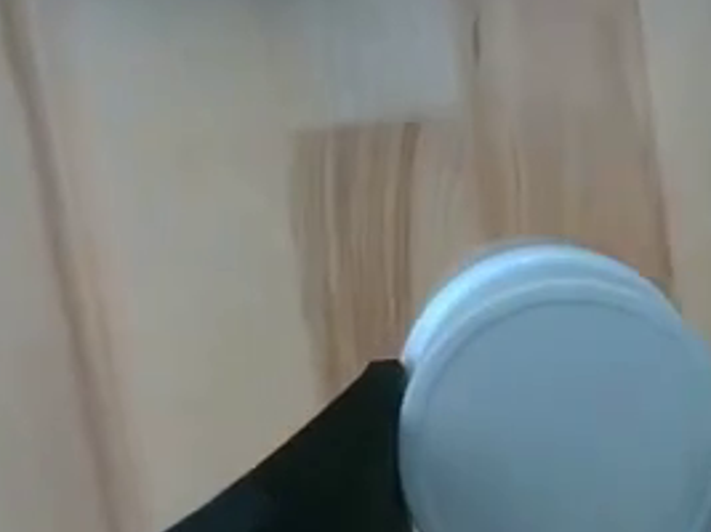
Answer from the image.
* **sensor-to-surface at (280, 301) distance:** 209 mm.
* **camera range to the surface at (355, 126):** 203 mm.
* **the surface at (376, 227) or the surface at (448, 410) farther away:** The surface at (376, 227).
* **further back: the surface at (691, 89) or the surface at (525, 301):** The surface at (691, 89).
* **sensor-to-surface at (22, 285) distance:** 217 mm.
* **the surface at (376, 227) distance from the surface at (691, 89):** 80 mm.
